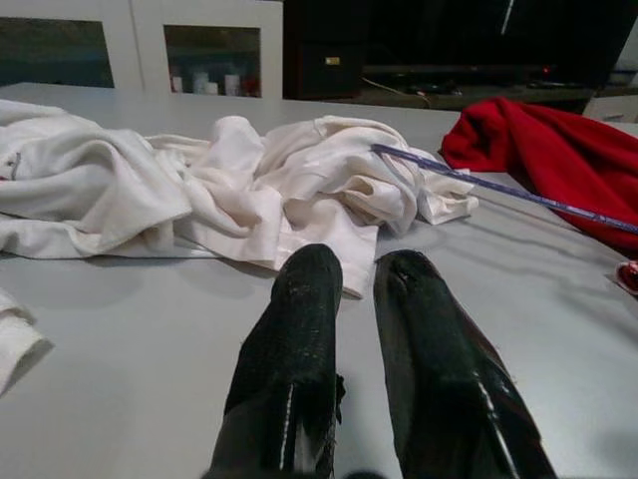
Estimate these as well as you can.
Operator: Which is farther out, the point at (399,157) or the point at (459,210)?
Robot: The point at (459,210).
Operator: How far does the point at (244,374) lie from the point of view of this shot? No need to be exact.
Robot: 6 cm.
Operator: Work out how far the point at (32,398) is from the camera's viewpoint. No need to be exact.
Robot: 17 cm.
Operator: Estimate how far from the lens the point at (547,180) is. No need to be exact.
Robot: 40 cm.
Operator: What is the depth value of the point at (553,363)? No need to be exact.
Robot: 20 cm.
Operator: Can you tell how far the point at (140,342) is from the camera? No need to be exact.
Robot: 20 cm.
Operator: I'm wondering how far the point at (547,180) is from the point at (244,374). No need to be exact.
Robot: 42 cm.
